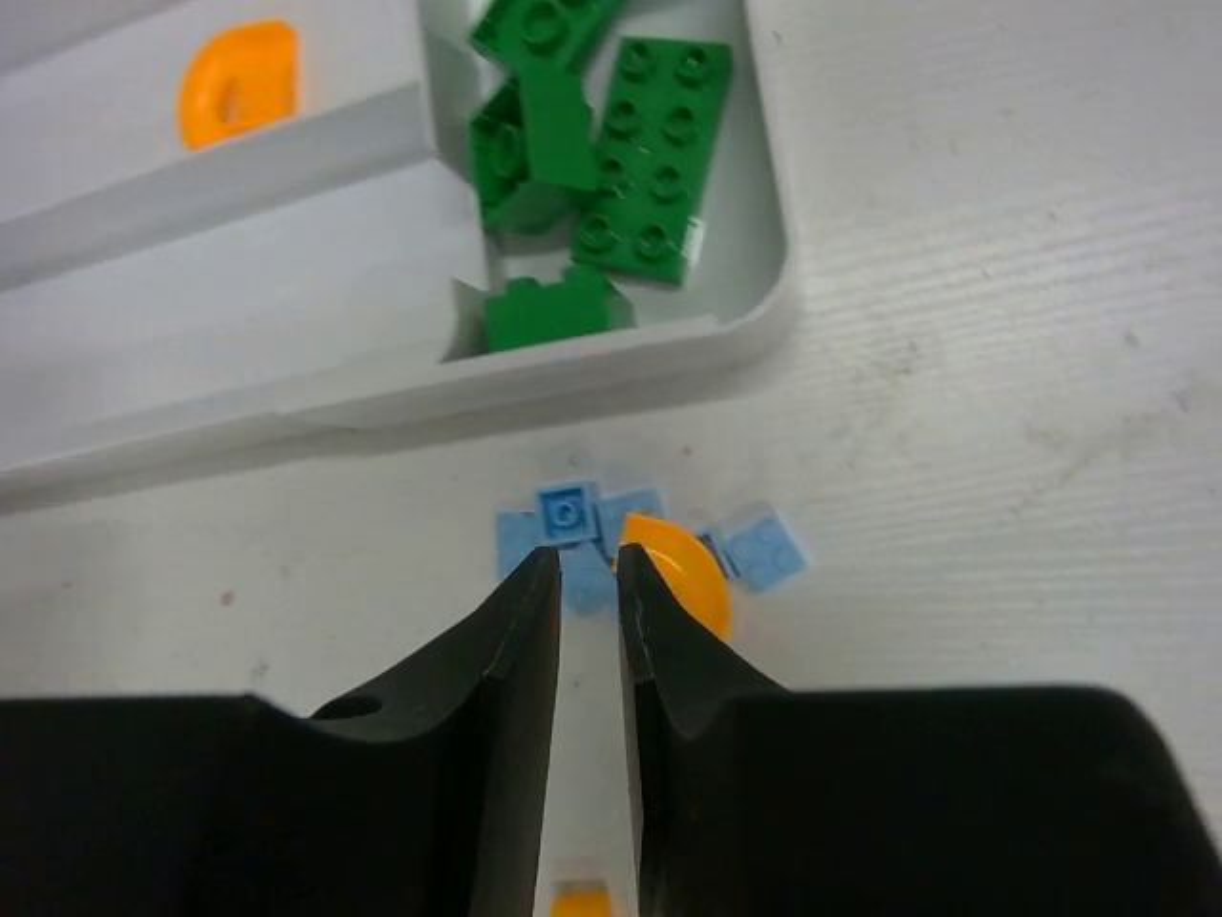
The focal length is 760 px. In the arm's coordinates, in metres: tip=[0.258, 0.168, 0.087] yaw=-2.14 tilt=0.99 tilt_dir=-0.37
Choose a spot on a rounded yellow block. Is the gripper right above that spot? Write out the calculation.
Rounded yellow block: at (680, 558)
Spot straight below the gripper: (663, 552)
Offset right in the image ≈ 0.008 m
Offset up in the image ≈ -0.001 m
Image right, in the arm's axes = (cos(yaw), sin(yaw)) = (cos(-2.14), sin(-2.14)) = (-0.539, -0.842)
Image up, in the arm's axes = (-sin(yaw), cos(yaw)) = (0.842, -0.539)
Move = offset right × image right + offset up × image up = 0.008 × (-0.539, -0.842) + (-0.001) × (0.842, -0.539) = (-0.005, -0.006) m
Goal = tip + move = (0.258, 0.168) + (-0.005, -0.006) = (0.253, 0.162) m
Distance to move = √((-0.005)² + (-0.006)²) = 0.008 m
Lined up (within 0.02 m)? 0.008 < 0.02, so yes
